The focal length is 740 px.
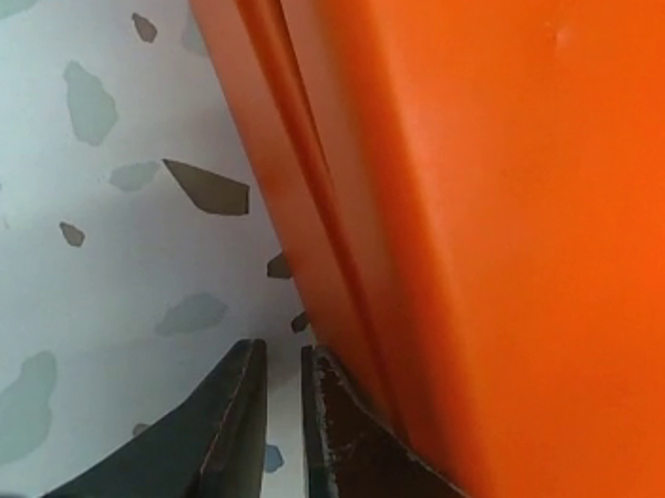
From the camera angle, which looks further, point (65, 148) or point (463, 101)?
point (65, 148)

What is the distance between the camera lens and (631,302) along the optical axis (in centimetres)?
10.4

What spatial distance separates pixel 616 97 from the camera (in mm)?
95

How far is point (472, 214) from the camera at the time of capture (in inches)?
3.60

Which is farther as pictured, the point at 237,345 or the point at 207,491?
the point at 237,345

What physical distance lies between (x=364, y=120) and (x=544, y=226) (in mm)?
28

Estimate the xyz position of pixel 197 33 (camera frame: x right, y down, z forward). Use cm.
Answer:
(-2.4, -3.8, 12.8)

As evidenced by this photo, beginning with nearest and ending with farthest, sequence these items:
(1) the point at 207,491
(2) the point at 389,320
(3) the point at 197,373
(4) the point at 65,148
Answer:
1. (1) the point at 207,491
2. (2) the point at 389,320
3. (4) the point at 65,148
4. (3) the point at 197,373

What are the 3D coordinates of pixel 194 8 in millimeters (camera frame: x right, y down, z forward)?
(-24, -41, 124)

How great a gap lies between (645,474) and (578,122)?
5.6 cm

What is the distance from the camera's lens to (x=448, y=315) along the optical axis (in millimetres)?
94

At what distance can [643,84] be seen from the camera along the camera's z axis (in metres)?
0.096

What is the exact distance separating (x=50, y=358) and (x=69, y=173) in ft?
0.116

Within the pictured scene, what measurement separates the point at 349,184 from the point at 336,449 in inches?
1.31

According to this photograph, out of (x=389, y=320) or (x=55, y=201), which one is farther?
(x=55, y=201)

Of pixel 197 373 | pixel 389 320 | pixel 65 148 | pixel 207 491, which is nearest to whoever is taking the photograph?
pixel 207 491

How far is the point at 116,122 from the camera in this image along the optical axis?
0.127m

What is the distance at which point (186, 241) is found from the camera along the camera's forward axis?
139 mm

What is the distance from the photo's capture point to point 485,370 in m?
0.098

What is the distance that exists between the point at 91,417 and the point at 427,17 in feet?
0.334

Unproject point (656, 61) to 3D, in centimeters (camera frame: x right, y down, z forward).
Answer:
(4.2, -2.4, 9.6)

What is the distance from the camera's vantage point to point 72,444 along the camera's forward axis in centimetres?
14.3
